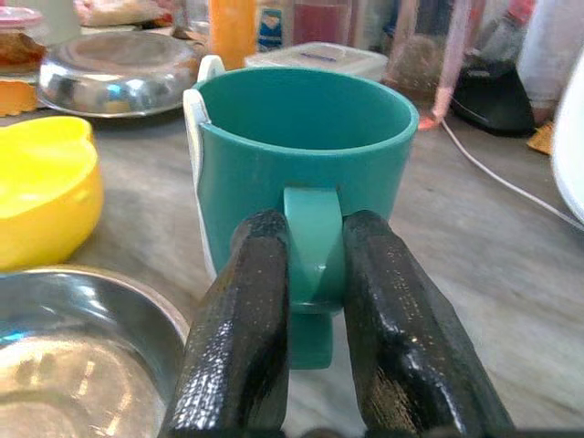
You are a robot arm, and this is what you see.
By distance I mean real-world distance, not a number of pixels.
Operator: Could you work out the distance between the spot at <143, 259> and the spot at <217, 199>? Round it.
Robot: 5 inches
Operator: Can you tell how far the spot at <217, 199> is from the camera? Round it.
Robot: 5 inches
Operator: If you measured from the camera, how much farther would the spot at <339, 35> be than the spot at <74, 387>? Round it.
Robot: 13 inches
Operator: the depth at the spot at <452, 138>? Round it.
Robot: 15 inches
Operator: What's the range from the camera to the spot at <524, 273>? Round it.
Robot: 9 inches
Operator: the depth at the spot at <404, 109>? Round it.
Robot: 6 inches
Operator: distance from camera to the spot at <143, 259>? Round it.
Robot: 8 inches
